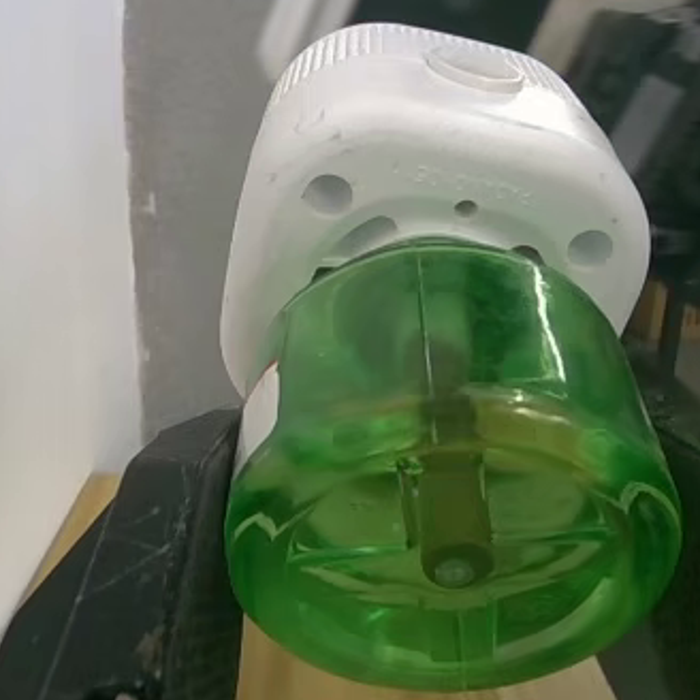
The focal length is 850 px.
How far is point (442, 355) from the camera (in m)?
0.07
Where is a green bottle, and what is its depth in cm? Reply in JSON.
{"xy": [442, 468], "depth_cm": 6.9}
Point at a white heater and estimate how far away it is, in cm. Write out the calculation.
Location: (434, 171)
Opposite edges: (443, 35), (456, 686)
Apparent size = sqrt((456 - 443)^2 + (686 - 35)^2) = 651 px
Real size: about 7.5 cm
Depth = focal length * real size / apparent size = 850 * 7.5 / 651 = 9.8 cm
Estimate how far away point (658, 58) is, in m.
0.15
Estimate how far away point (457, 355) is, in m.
0.07
